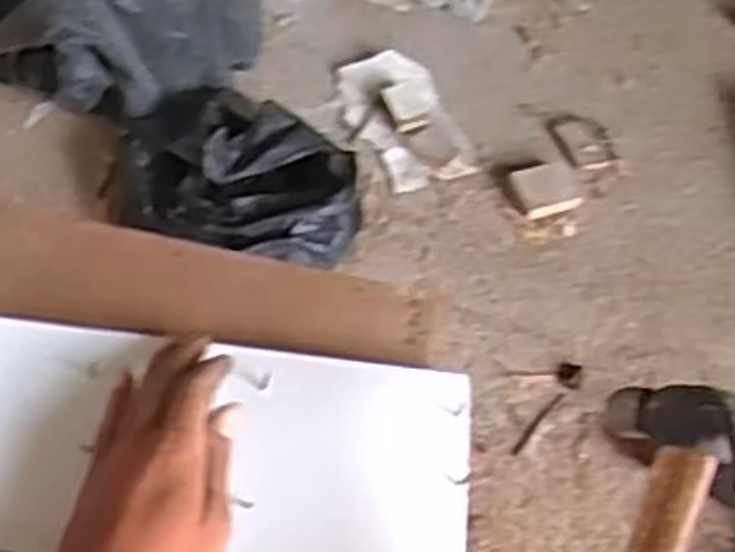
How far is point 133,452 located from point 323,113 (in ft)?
1.762

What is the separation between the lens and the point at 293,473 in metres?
0.534

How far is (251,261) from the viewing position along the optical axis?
62.5cm

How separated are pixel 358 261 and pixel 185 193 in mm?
159

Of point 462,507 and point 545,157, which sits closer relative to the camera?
point 462,507

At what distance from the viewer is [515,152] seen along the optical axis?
96.9cm

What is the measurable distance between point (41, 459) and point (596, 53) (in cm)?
72.7

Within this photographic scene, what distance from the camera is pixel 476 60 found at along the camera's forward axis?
3.385 feet

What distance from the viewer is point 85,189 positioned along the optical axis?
89.1 centimetres

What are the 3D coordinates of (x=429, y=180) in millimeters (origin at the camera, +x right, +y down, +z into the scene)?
(53, -84, 943)

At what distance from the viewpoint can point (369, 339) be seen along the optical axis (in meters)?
0.605

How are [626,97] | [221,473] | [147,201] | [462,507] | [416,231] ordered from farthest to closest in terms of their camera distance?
[626,97], [416,231], [147,201], [462,507], [221,473]

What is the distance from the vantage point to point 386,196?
93.0 centimetres

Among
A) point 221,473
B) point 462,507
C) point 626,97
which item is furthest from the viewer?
point 626,97

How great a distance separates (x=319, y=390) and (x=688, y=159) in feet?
1.867

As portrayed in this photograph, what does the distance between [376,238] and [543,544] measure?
0.287 meters

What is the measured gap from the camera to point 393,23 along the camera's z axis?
1.045m

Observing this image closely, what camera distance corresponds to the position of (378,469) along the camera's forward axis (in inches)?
21.33

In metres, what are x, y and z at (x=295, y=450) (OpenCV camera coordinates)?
(-0.038, 0.092, 0.540)

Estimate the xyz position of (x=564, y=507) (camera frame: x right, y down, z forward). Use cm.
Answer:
(15.0, 17.8, 81.3)

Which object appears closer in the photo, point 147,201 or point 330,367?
point 330,367

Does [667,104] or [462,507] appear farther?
[667,104]

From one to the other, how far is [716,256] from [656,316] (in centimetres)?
9.6
